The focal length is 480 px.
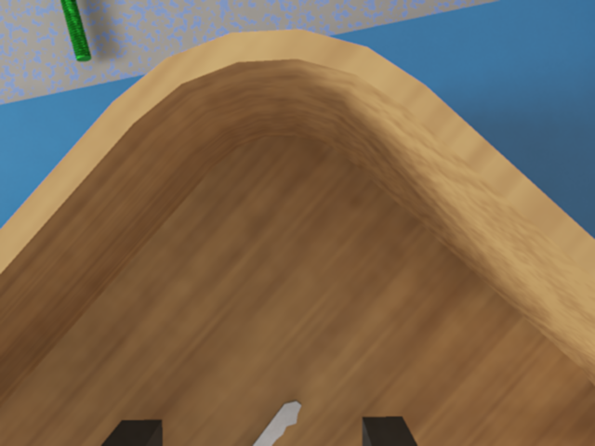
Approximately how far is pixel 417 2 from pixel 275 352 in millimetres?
126

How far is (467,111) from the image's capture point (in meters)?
0.161

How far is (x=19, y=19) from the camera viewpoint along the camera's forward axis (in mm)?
161

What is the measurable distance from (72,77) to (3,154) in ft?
0.112

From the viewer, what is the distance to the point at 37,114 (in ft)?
0.524

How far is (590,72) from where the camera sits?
0.161m

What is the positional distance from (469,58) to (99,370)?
0.160 m

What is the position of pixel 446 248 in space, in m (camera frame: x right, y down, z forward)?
(0.049, 0.008, 0.159)

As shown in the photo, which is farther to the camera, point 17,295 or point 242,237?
point 242,237

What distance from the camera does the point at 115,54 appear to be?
6.35 inches

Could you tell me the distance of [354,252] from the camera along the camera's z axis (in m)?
0.159

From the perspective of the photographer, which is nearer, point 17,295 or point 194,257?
point 17,295

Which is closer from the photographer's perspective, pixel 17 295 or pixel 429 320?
pixel 17 295

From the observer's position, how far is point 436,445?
0.529 ft

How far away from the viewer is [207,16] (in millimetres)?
161

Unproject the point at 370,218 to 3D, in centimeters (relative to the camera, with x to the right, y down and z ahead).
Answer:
(2.4, -0.1, 15.9)

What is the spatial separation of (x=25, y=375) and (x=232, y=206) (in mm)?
85

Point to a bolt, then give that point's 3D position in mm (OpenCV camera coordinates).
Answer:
[76, 30], at (-71, -62, 155)
